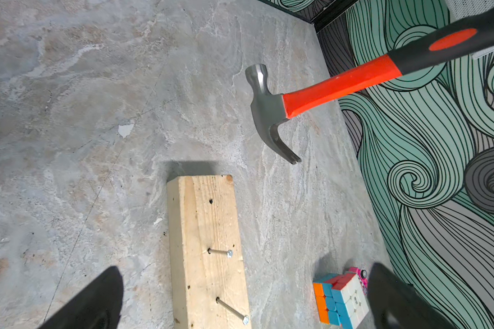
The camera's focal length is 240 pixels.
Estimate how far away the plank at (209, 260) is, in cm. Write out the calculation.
Physical size ≈ 8.4 cm
Edge pixels: (170, 263), (243, 259)
Size in pixels = √((243 - 170)² + (263 - 259)²) = 73 px
Distance = focal length × physical size / size in pixels = 240 × 8.4 / 73 = 27.6 cm
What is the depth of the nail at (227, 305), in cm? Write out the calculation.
Physical size ≈ 4.2 cm
Edge pixels: (217, 297), (248, 322)
Size in pixels = √((248 - 217)² + (322 - 297)²) = 40 px
Distance = focal length × physical size / size in pixels = 240 × 4.2 / 40 = 25.2 cm
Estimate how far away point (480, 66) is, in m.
0.499
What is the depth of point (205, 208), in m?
0.288
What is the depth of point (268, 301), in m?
0.343
